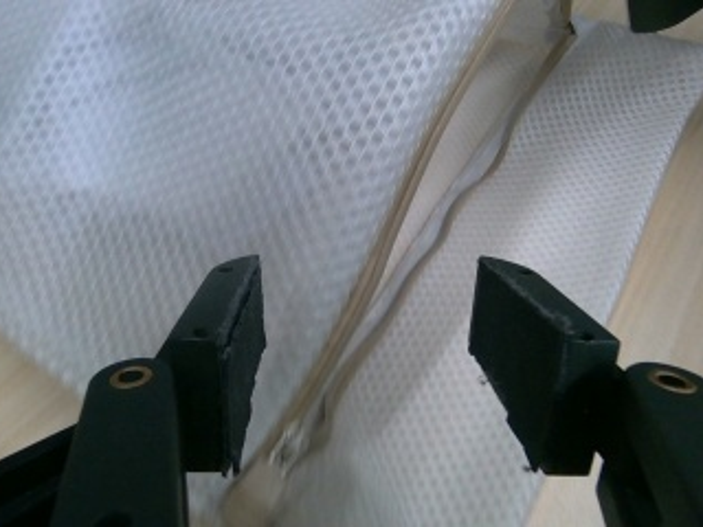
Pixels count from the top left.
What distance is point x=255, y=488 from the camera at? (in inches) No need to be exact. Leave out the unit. 6
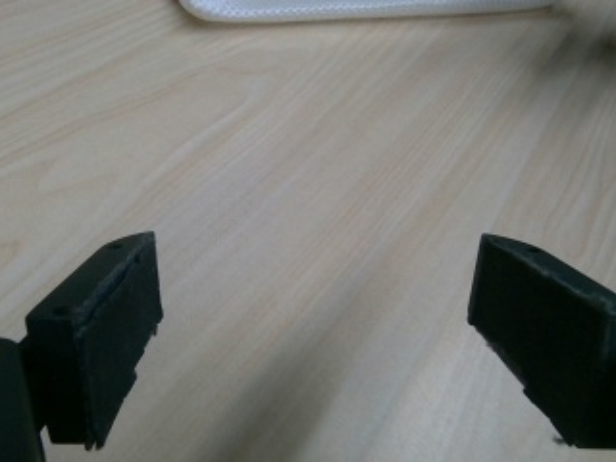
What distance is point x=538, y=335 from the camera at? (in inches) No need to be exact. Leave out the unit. 3
